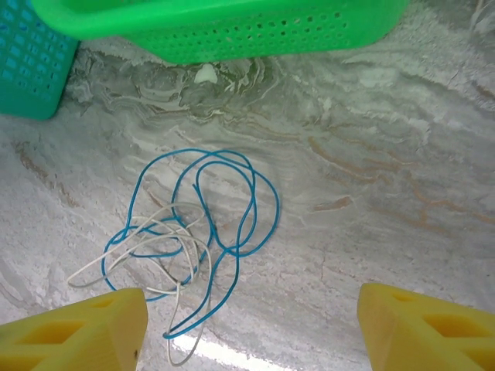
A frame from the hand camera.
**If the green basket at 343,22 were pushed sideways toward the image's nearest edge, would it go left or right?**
right

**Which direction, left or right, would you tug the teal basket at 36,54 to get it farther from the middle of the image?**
left

